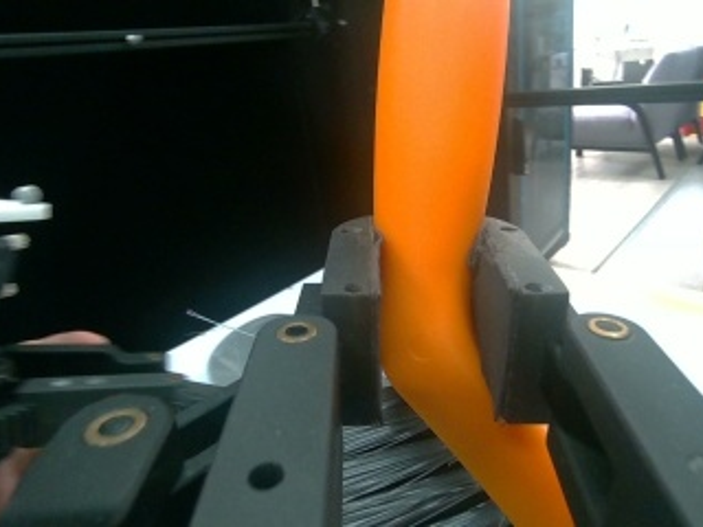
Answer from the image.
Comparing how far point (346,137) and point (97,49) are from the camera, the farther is point (346,137).
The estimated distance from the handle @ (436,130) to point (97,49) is 115cm.
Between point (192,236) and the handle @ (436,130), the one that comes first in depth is the handle @ (436,130).
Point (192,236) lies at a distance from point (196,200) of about 9cm.
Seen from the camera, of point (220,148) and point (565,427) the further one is point (220,148).
